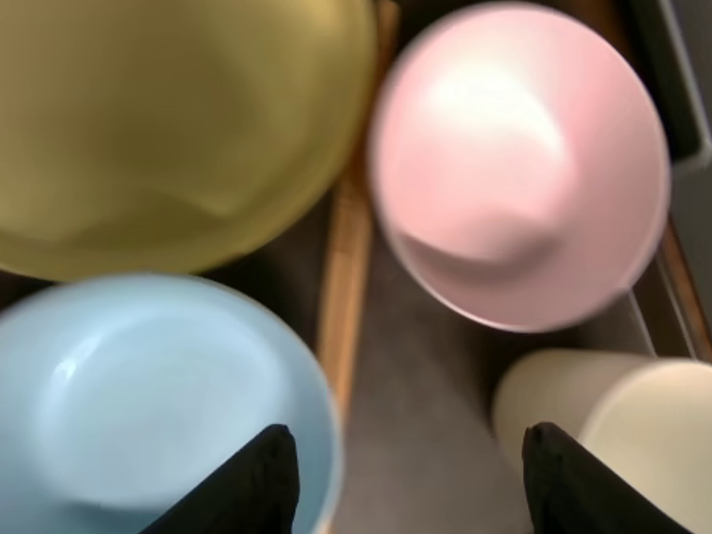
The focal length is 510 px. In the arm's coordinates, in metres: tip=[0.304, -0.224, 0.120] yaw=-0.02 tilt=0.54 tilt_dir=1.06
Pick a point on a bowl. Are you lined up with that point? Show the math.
Bowl: at (117, 384)
Where the gripper would land: (323, 354)
Error right in the picture ≈ -0.079 m
Error up in the picture ≈ -0.010 m
Picture right, in the arm's axes = (cos(yaw), sin(yaw)) = (cos(-0.02), sin(-0.02)) = (1.000, -0.020)
Picture up, in the arm's axes = (-sin(yaw), cos(yaw)) = (0.020, 1.000)
Move = error right × picture right + error up × picture up = -0.079 × (1.000, -0.020) + (-0.010) × (0.020, 1.000) = (-0.079, -0.008) m
New position = tip + move = (0.304, -0.224) + (-0.079, -0.008) = (0.225, -0.232) m
Distance to move = √((-0.079)² + (-0.008)²) = 0.079 m
Lined up (within 0.02 m)? 0.079 ≥ 0.02, so no
